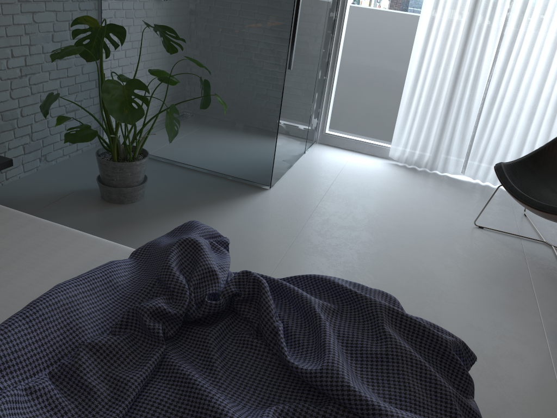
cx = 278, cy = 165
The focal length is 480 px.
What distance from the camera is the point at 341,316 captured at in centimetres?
124

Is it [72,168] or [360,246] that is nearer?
[360,246]

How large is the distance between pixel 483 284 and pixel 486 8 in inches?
81.9

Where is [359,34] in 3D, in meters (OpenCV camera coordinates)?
(0.68, -1.10, 4.02)

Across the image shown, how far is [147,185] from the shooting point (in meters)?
3.15

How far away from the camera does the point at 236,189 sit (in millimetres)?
3267

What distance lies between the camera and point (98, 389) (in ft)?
3.35

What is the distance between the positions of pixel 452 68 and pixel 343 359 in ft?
10.5

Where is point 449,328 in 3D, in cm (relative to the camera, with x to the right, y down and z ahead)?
(77, 74, 218)

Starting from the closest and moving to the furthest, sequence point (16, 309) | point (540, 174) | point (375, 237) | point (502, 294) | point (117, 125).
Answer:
point (16, 309) → point (502, 294) → point (117, 125) → point (375, 237) → point (540, 174)

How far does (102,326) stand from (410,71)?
3.28m

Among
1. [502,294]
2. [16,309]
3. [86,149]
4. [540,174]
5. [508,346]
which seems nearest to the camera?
[16,309]

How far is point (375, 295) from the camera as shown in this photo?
1320 millimetres

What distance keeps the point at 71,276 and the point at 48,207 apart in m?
1.40

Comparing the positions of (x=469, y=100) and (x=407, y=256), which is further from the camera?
(x=469, y=100)

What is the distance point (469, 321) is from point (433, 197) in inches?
55.7

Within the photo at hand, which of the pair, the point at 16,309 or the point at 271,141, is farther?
the point at 271,141

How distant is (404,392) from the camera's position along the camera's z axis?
1.05 metres

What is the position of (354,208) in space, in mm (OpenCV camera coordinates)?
(508, 282, 3219)

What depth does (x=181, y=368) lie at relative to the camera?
42.4 inches

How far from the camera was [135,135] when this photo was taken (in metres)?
2.82

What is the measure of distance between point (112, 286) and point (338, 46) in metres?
3.21

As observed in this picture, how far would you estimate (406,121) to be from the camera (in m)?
3.97
